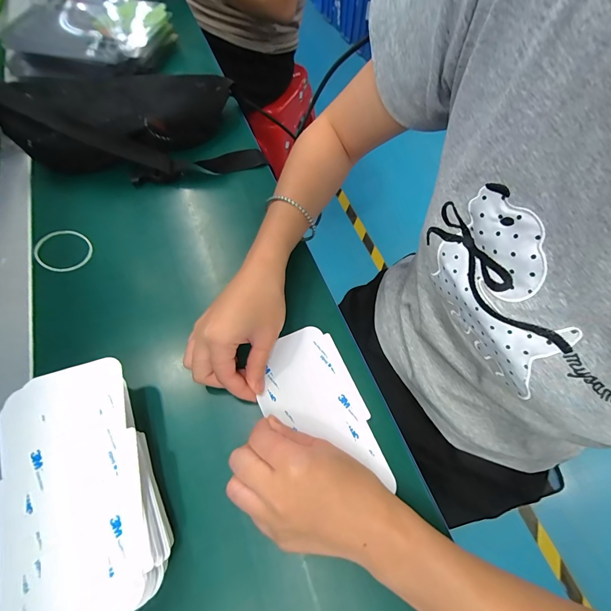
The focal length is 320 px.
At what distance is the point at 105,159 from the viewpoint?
0.396m

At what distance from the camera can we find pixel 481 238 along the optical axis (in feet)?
0.751

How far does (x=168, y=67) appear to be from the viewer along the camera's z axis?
506mm

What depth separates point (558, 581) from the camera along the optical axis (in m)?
0.808

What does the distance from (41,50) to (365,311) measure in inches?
24.21

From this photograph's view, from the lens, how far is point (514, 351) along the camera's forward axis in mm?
231

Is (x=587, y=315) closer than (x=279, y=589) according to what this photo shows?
Yes

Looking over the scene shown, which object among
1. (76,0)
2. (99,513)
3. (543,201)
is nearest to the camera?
(543,201)

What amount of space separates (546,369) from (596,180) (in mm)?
120

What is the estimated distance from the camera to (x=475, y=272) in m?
0.241

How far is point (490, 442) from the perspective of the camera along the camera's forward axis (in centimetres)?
36.3

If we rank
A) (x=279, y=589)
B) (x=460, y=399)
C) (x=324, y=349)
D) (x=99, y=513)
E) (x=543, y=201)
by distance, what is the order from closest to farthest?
(x=543, y=201) < (x=99, y=513) < (x=279, y=589) < (x=324, y=349) < (x=460, y=399)

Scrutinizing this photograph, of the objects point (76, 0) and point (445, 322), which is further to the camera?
point (76, 0)

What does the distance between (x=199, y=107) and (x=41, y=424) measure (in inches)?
16.23

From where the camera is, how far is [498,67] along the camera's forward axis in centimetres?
18.7

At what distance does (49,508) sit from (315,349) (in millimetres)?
227

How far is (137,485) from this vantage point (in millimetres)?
227

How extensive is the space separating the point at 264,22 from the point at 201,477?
2.989ft

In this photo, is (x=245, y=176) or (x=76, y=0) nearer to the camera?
(x=245, y=176)

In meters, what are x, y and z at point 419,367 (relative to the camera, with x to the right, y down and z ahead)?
(0.135, 0.073, 0.389)

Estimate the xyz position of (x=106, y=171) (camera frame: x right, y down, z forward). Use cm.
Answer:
(-25.9, -17.6, 40.6)

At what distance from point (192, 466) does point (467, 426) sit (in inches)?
11.49

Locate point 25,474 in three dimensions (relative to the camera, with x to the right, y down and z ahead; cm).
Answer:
(-19.3, 11.6, 22.4)
